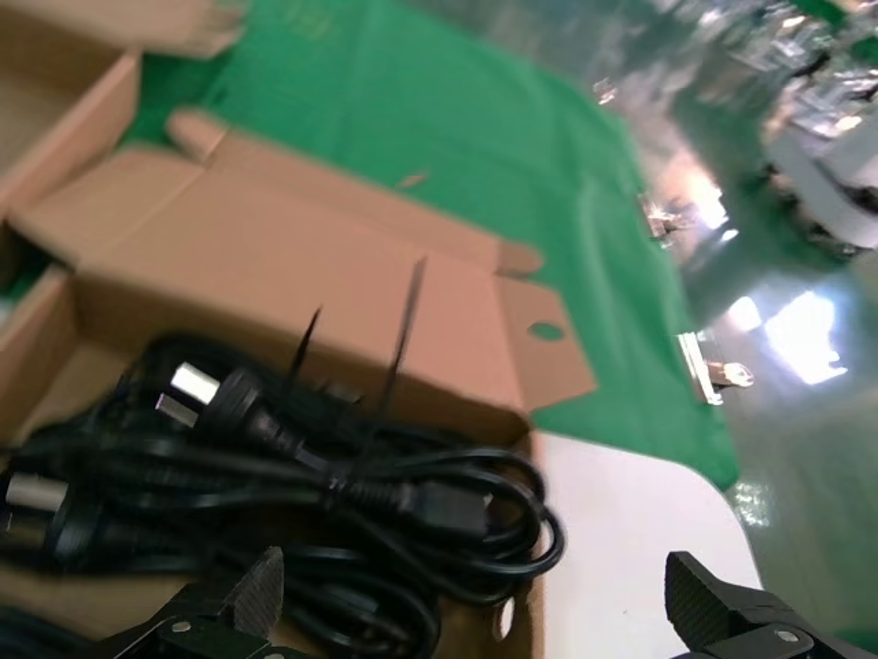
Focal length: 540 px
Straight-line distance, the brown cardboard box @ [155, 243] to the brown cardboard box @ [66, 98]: 7 in.
